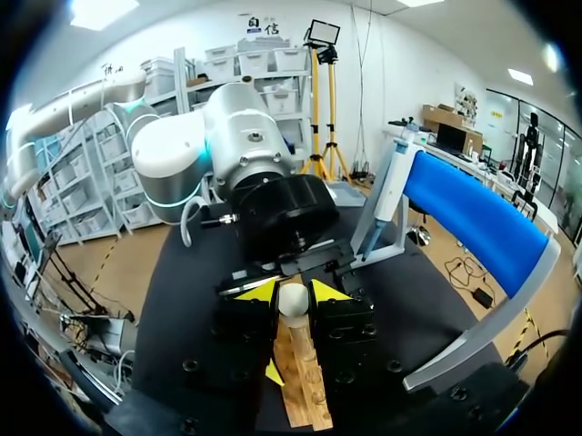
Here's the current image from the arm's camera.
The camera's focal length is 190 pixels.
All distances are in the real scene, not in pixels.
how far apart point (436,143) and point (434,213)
197 cm

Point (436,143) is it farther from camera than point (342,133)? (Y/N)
N

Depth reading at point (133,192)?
154 cm

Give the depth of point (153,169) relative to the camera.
17 cm

